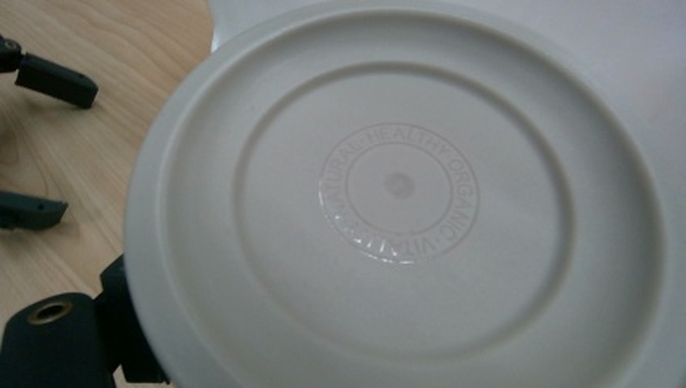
**Question:** distance from camera to the surface at (21,188)?
**Answer:** 21.5 cm

**Question:** i need the depth for the surface at (466,78)
**Answer:** 10.7 cm

**Question:** Going by depth from the camera, is the surface at (303,73) the nearer one relative to the surface at (99,175)?
**Answer:** yes

**Question:** What depth does the camera see the surface at (118,325) at?
**Answer:** 6.5 cm

**Question:** Estimate the distance from the camera to the surface at (201,28).
**Answer:** 29.6 cm

**Question:** In the actual world, the surface at (99,175) is how far from the surface at (201,28)?
**Answer:** 15.3 cm

**Question:** Find the depth of the surface at (33,165).
**Answer:** 22.3 cm

**Question:** Please compute the straight-line distance between the surface at (21,188) and the surface at (466,78).
**Answer:** 26.1 cm

